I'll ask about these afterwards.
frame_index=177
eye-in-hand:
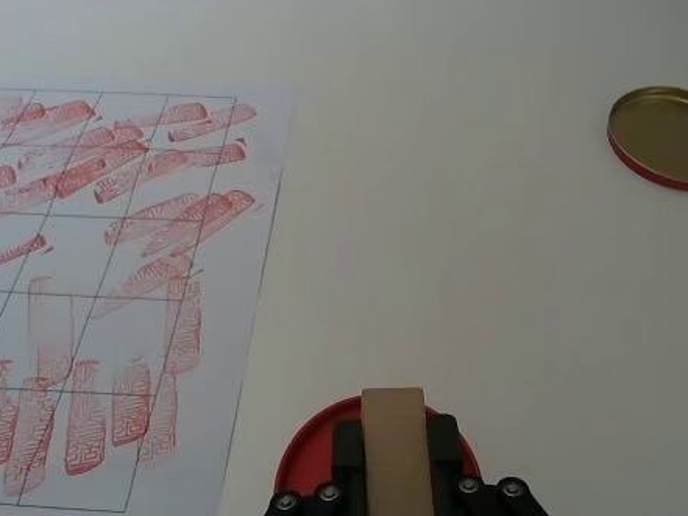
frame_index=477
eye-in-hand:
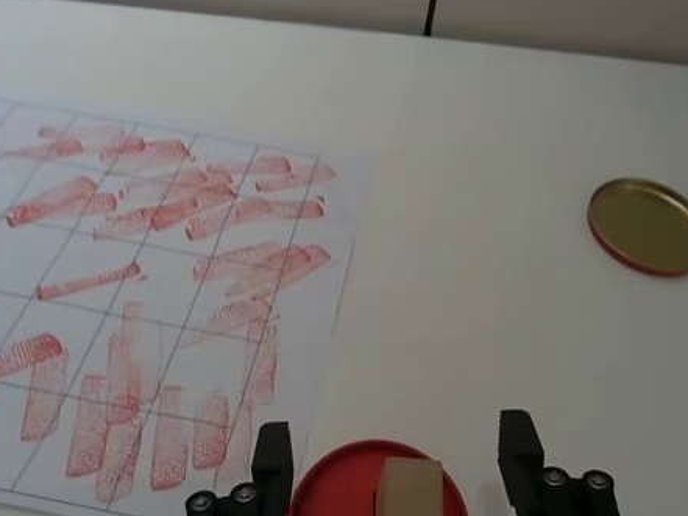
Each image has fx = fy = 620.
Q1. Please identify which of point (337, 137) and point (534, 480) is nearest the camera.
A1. Point (534, 480).

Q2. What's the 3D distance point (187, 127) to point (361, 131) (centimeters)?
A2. 9.7 cm.

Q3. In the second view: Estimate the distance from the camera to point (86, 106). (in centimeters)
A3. 35.3 cm.

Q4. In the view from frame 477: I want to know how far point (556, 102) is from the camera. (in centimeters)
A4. 39.5 cm.

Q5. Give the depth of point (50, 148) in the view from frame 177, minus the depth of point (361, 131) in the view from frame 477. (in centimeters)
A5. -6.5 cm.

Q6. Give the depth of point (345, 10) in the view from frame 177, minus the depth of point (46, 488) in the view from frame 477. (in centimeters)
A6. 12.9 cm.

